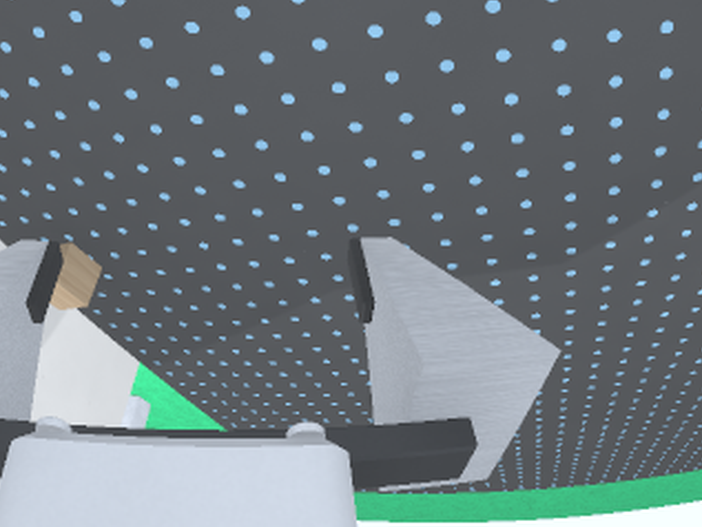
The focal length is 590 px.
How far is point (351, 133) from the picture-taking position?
195 mm

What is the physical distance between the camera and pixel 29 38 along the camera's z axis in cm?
16.5

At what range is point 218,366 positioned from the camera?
0.373 metres

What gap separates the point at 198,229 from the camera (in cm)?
24.8

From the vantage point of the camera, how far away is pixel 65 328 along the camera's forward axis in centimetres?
71.4

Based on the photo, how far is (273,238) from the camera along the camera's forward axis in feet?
0.815

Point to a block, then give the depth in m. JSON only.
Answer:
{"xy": [74, 280], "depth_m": 0.266}

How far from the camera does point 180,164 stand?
0.702ft
